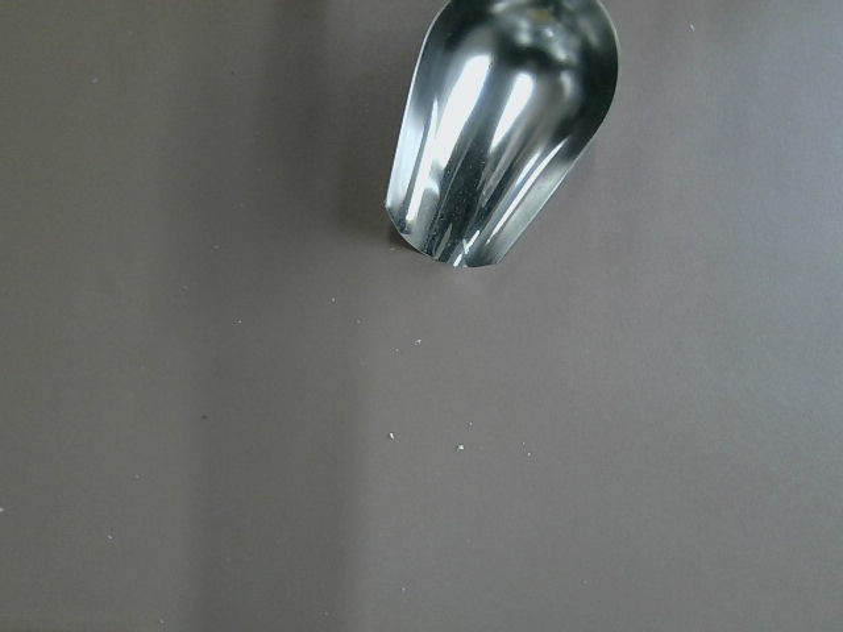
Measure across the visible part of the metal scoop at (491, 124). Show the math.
True size ≈ 9.4 cm
Opposite edges: (407, 103), (584, 148)
Size in pixels = √((584 − 407)² + (148 − 103)²) = 183 px
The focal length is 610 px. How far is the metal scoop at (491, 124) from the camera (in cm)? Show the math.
Depth = focal length × true size / size in pixels = 610 × 9.4 / 183 = 31.3 cm
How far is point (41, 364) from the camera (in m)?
0.348
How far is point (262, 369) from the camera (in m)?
0.345
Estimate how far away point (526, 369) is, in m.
0.341
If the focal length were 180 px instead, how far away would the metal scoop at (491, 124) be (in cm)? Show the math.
Depth = focal length × true size / size in pixels = 180 × 9.4 / 183 = 9.2 cm
